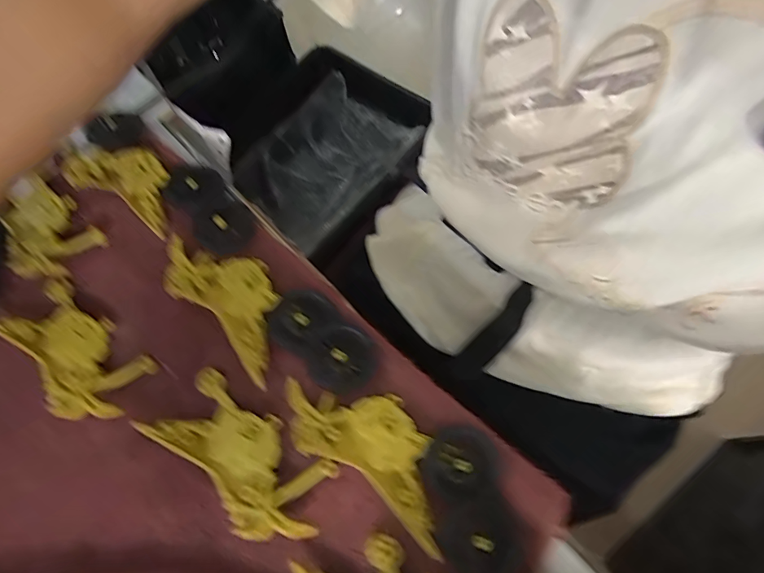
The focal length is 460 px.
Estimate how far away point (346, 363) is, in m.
0.246
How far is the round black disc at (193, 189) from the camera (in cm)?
30.5
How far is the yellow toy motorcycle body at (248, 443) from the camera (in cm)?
24.1
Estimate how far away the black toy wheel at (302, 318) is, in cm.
26.4
